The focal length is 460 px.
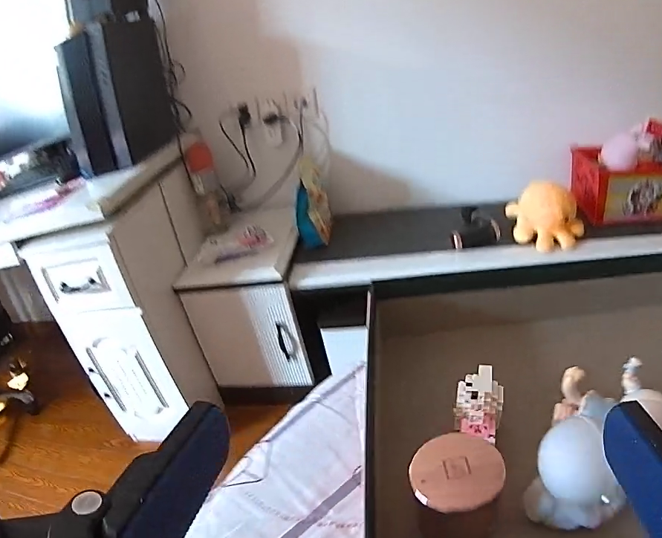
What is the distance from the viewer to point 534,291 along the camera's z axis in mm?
331

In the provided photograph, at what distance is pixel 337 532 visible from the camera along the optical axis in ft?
0.749

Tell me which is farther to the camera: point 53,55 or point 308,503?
point 53,55

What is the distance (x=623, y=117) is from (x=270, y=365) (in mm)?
1256

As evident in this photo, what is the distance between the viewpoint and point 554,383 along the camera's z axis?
0.285 meters

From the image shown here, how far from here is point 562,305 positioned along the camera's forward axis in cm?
33.3

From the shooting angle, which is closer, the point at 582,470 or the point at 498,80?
the point at 582,470

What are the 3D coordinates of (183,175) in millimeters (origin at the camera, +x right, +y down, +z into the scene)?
(-411, -251, 1192)

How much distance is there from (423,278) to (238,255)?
872 millimetres

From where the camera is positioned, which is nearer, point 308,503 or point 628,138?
point 308,503

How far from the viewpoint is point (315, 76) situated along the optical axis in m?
1.187

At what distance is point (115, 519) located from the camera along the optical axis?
0.222ft

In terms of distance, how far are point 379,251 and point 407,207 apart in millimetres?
259

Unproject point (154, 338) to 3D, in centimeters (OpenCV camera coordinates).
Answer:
(-41.9, 15.8, 100.9)

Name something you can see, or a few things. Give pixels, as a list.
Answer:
- tray [375, 452]

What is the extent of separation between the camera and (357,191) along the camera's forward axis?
133.8 centimetres

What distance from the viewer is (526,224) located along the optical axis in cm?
104.2

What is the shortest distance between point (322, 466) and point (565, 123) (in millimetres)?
1242
